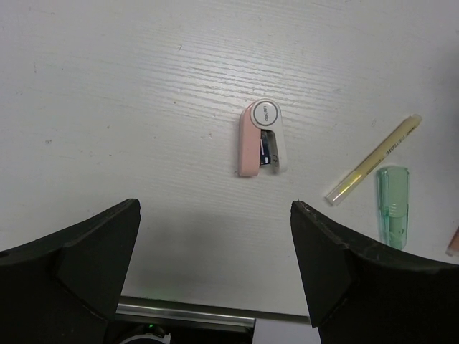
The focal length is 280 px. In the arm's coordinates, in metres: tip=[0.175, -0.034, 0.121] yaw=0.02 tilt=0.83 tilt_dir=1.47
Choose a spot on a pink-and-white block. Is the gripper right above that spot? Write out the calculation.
Pink-and-white block: at (262, 140)
Going straight down, the gripper lands at: (204, 185)
Gap right in the picture ≈ 0.049 m
Gap up in the picture ≈ 0.041 m
Picture right, in the arm's axes = (cos(yaw), sin(yaw)) = (cos(0.02), sin(0.02)) = (1.000, 0.020)
Picture up, in the arm's axes = (-sin(yaw), cos(yaw)) = (-0.020, 1.000)
Move = gap right × picture right + gap up × picture up = 0.049 × (1.000, 0.020) + 0.041 × (-0.020, 1.000) = (0.048, 0.042) m
Goal = tip + move = (0.175, -0.034) + (0.048, 0.042) = (0.223, 0.008) m
Distance to move = √(0.048² + 0.042²) = 0.064 m
Lined up (within 0.02 m)? 0.064 ≥ 0.02, so no
